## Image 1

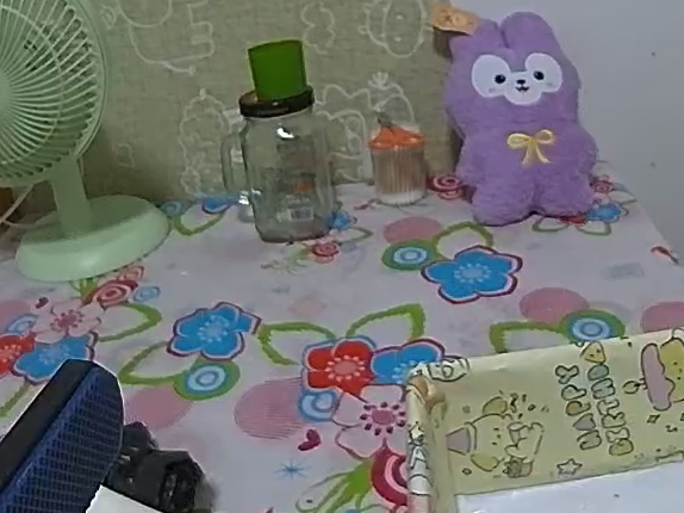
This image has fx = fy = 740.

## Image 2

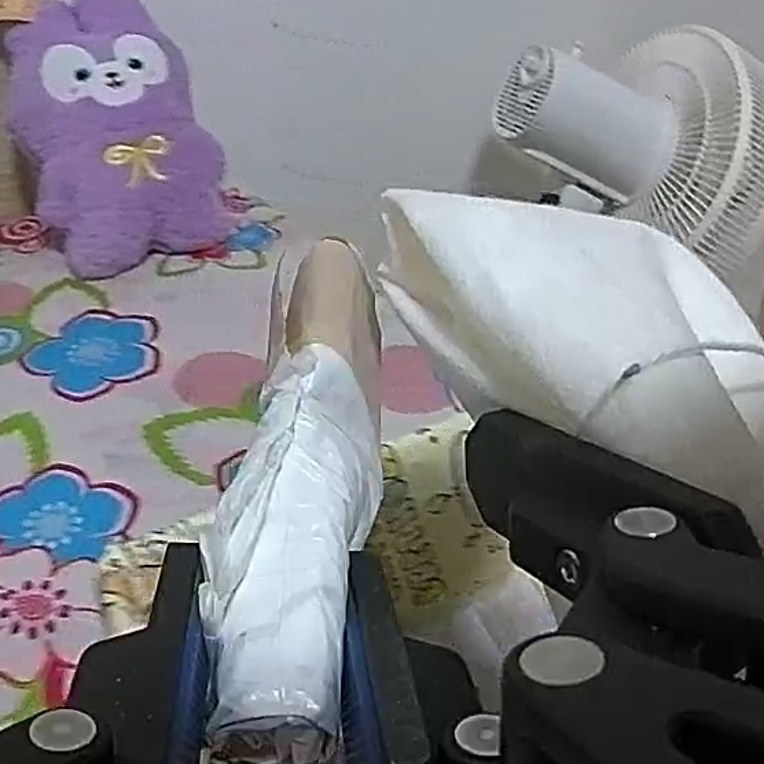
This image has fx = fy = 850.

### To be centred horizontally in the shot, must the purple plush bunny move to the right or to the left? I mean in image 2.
right

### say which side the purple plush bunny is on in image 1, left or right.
right

